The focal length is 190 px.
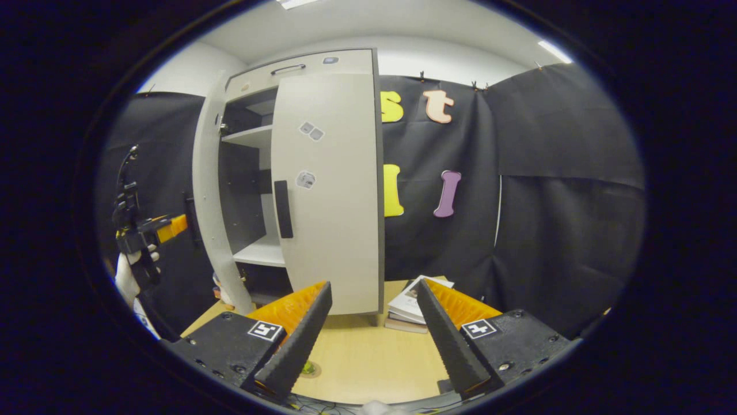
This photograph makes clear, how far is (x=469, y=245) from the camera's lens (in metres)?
1.00

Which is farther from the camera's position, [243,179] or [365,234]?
[243,179]

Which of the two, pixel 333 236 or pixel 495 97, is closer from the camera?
pixel 333 236

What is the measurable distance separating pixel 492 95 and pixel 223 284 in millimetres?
1647

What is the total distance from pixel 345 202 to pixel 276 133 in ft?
0.86

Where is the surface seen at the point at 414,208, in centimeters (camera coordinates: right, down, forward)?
(25.0, -2.0, 98.5)

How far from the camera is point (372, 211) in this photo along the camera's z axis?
438 mm

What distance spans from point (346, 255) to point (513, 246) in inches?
36.55

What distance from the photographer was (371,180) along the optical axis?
0.42 metres

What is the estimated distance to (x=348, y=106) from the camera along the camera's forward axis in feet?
1.23

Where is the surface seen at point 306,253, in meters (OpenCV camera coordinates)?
(-0.163, 0.121, 0.446)

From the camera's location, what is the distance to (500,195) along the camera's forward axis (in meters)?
0.89

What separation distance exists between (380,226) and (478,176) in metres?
0.79

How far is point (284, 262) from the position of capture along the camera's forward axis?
44.6 cm

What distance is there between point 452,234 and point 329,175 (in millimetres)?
873

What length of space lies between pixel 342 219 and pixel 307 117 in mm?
300

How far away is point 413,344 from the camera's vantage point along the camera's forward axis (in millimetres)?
469

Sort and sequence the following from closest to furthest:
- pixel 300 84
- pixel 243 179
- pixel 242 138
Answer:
pixel 300 84 → pixel 242 138 → pixel 243 179

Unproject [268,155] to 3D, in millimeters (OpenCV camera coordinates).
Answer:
(-423, -269, 654)

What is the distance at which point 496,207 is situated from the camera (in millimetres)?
910

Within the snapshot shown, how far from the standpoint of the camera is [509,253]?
2.653ft

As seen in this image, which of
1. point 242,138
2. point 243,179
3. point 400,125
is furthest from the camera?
point 400,125

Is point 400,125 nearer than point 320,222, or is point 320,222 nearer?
point 320,222
